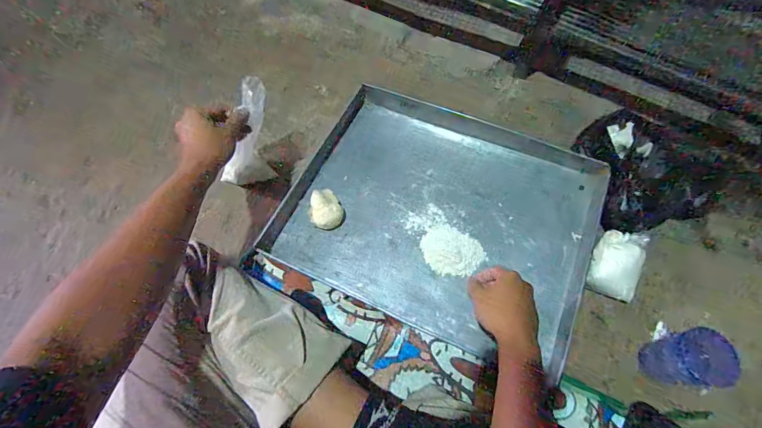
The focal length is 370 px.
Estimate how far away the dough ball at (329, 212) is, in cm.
67.8
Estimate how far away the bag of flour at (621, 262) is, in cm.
62.1
